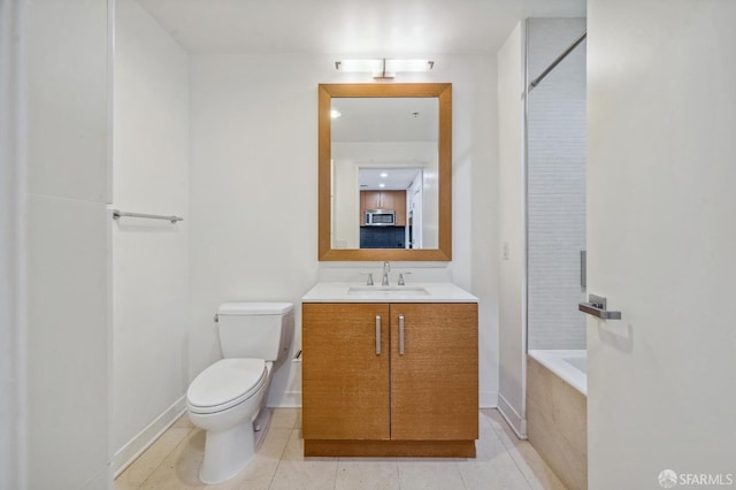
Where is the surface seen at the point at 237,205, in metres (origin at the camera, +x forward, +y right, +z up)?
(2.29, -0.85, 0.26)

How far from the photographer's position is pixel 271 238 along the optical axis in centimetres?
229

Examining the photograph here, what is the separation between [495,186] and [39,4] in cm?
224

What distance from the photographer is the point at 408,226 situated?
2.25 metres

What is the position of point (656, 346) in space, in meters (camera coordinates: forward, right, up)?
(0.89, 0.72, -0.26)

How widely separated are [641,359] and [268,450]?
5.60 feet

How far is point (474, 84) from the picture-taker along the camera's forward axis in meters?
2.28

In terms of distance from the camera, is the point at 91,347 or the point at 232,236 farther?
the point at 232,236

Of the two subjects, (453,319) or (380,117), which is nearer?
(453,319)

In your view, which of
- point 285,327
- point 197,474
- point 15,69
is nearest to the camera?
point 15,69

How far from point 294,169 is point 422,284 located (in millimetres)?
1103

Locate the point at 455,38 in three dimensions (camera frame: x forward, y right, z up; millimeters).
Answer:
(2100, 524, 1230)

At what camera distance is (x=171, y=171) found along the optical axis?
2100mm

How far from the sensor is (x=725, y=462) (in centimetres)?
73

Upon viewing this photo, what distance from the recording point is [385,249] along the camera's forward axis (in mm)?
2273

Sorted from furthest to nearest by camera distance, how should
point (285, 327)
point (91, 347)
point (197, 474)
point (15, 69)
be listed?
point (285, 327) → point (197, 474) → point (91, 347) → point (15, 69)

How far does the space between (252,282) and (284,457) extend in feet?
3.38

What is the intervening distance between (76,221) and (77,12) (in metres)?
0.26

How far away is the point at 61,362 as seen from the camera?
404 mm

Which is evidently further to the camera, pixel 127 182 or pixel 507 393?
pixel 507 393

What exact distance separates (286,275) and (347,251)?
1.40 feet

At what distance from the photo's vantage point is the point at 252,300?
7.50 ft

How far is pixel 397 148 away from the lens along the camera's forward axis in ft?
7.38
